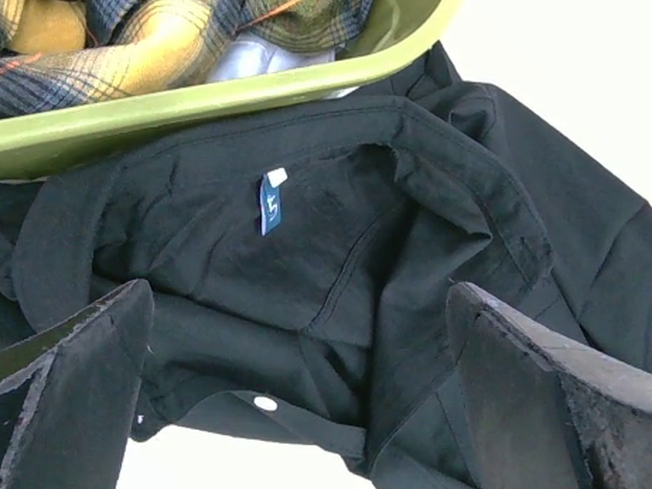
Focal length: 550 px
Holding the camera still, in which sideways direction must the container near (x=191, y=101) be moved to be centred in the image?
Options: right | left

right

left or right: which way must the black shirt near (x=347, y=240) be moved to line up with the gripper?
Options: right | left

left

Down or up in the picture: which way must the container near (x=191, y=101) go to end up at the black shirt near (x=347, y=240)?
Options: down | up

down

